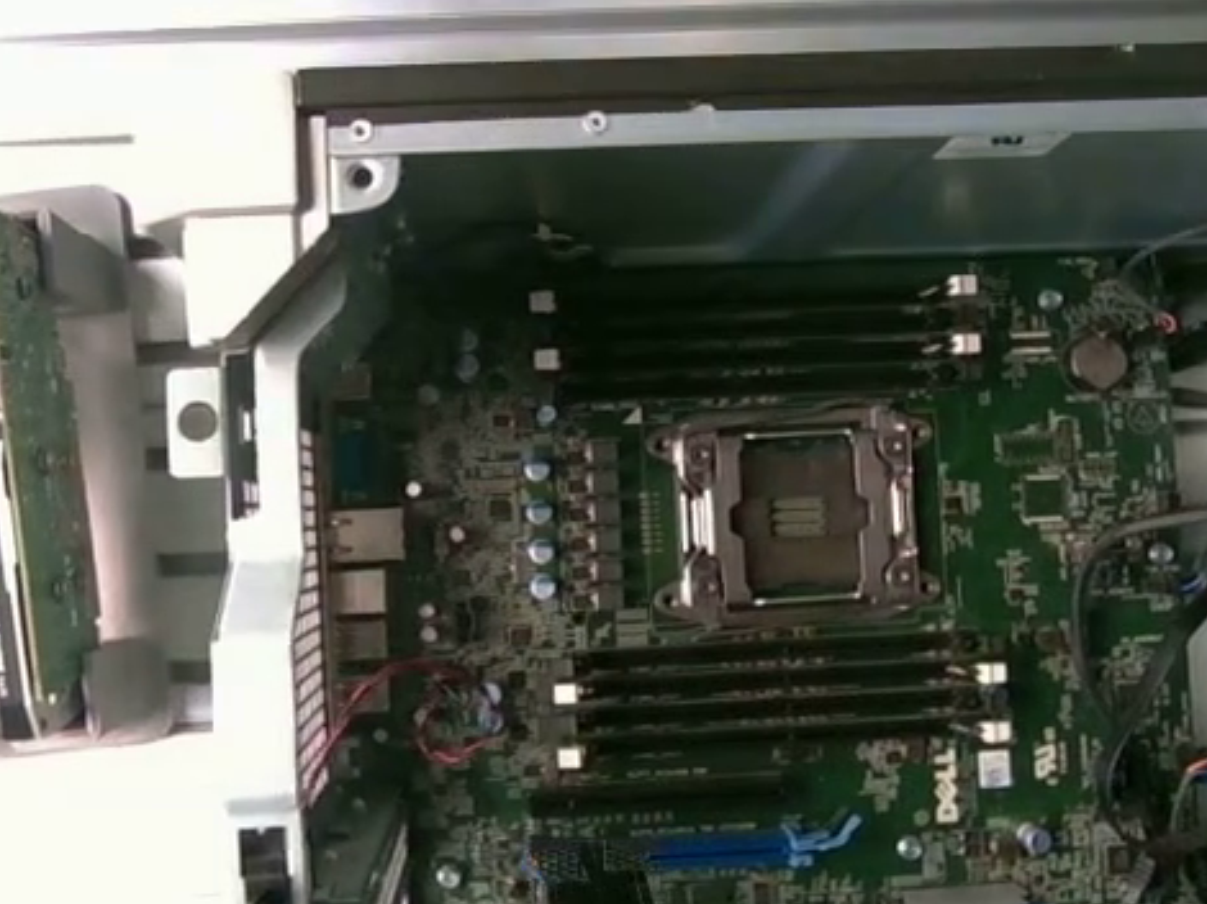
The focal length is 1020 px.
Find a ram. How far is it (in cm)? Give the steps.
Position in the image: (42, 468)
Edge pixels: (14, 218), (73, 723)
Span in pixels = √((73 − 14)² + (723 − 218)²) = 508 px
Real span ≈ 16.3 cm
Distance from the camera = focal length × real span / span in pixels = 1020 × 16.3 / 508 = 32.7 cm
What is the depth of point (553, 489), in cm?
36.2
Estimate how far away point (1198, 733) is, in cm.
38.2
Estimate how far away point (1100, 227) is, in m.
0.339
